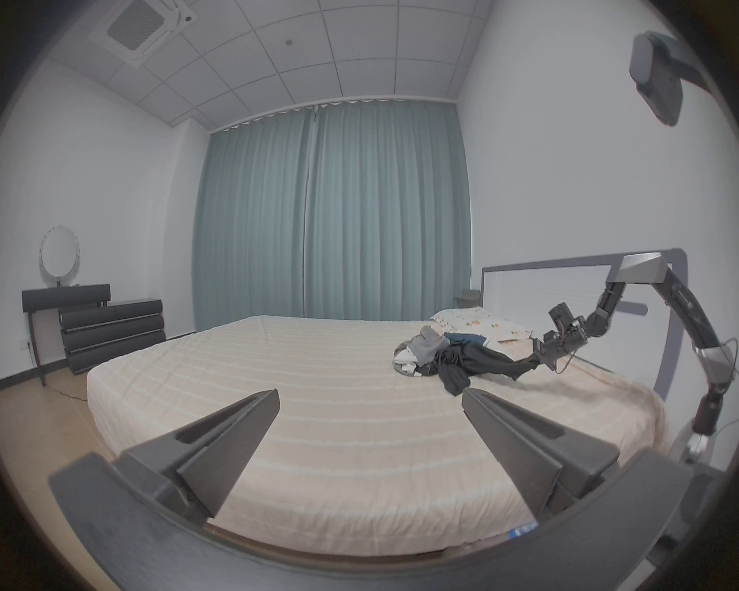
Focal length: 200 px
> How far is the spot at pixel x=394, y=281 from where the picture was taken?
I'd say 193.8cm.
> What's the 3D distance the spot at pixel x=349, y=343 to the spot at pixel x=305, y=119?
Estimated: 258.1cm.
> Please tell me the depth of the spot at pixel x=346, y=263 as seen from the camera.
The spot at pixel x=346, y=263 sits about 195.3cm away.
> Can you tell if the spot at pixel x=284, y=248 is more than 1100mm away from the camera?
yes
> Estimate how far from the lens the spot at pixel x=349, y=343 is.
It's 104.2cm away.
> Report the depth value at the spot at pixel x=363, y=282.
Somewhere near 195.7cm.
